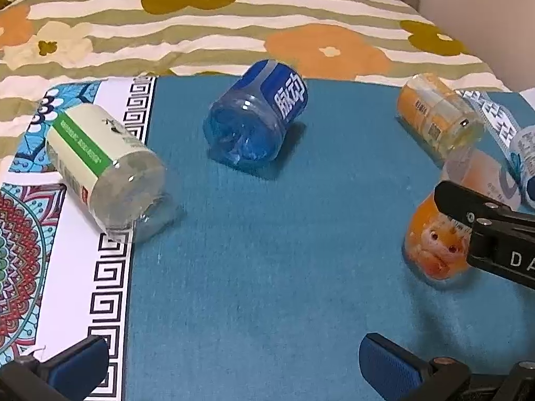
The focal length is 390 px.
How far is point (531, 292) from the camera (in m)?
0.261
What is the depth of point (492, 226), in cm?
14.0
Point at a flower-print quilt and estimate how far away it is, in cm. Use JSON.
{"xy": [188, 23], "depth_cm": 83.0}
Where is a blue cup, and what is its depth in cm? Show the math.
Pixel: (259, 119)
Opposite edges: (221, 96), (287, 133)
Size in pixels = √((287 - 221)² + (133 - 96)²) = 76 px
True size ≈ 5.7 cm
Depth = focal length · true size / size in pixels = 390 · 5.7 / 76 = 29.2 cm
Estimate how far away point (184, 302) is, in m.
0.252
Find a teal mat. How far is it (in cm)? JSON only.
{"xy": [241, 253], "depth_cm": 27.5}
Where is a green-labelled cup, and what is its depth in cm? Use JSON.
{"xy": [105, 166], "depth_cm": 23.5}
